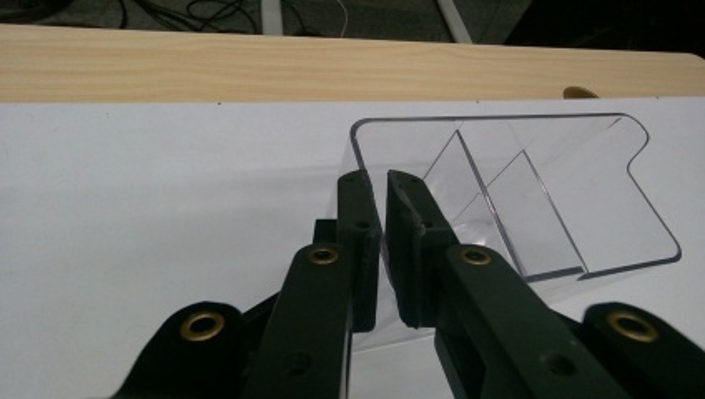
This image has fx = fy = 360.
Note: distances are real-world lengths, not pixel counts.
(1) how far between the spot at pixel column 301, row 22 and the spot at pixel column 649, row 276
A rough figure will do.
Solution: approximately 54 inches
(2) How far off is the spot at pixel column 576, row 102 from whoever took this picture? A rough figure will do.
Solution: approximately 13 inches
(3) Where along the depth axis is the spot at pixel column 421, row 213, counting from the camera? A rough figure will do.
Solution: approximately 4 inches
